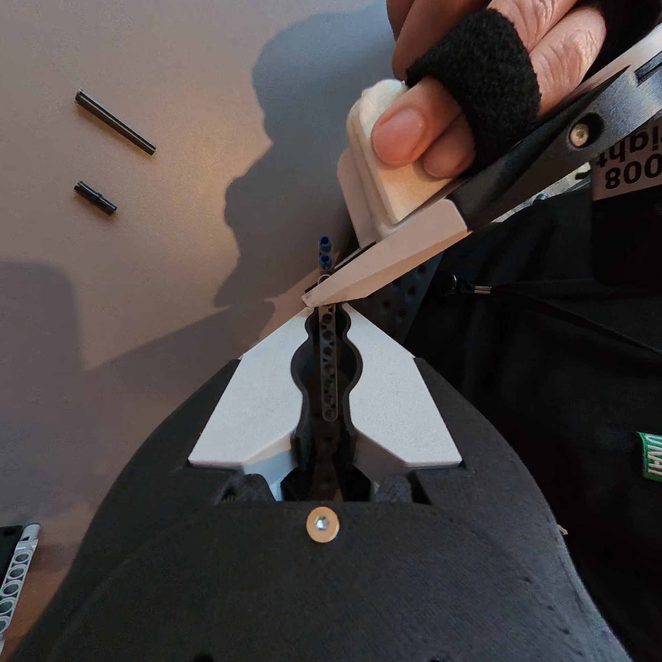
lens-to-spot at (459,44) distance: 7.7 cm.
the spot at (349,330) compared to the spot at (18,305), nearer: The spot at (349,330).
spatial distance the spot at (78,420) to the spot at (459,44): 23.6 cm.
